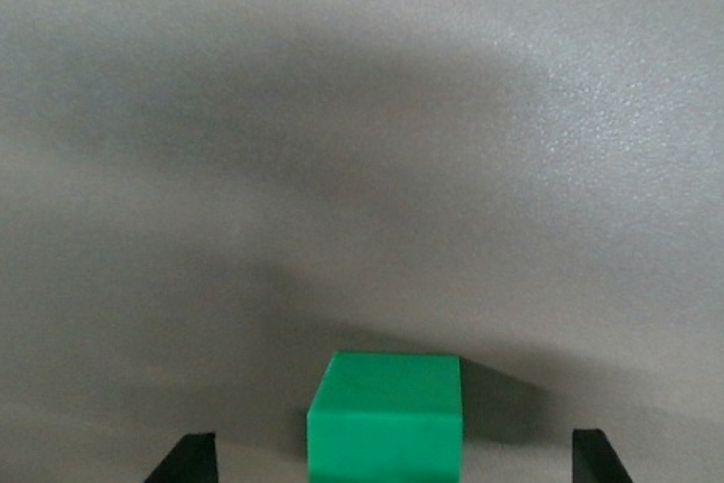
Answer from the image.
Query: In the robot's wrist image, does the tool tip move up or down to aim at the green cube?
Result: up
